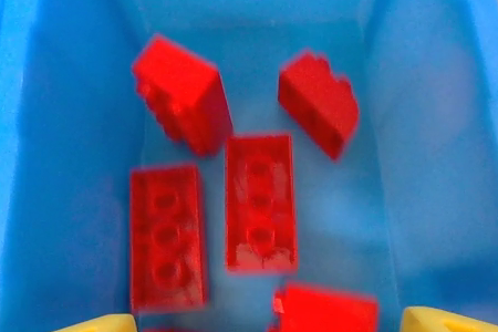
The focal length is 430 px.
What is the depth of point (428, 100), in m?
0.160
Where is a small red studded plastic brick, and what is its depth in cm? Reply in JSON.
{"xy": [260, 228], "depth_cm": 19.5}
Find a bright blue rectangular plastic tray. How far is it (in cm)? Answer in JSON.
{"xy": [433, 214], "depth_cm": 16.1}
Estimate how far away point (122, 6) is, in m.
0.206
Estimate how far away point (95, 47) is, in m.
0.174
